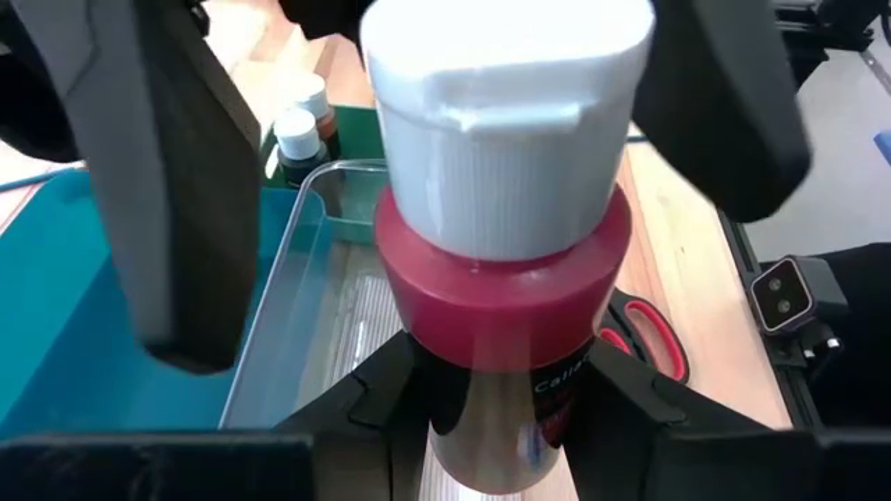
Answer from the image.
Prompt: Reading the camera's view from left to right, is the gripper reached before the bottle @ (x=311, y=88)?
Response: No.

Prompt: Which way should the bottle @ (x=311, y=88) slide to get closer to the centre of the photo, left or right?
Response: Right.

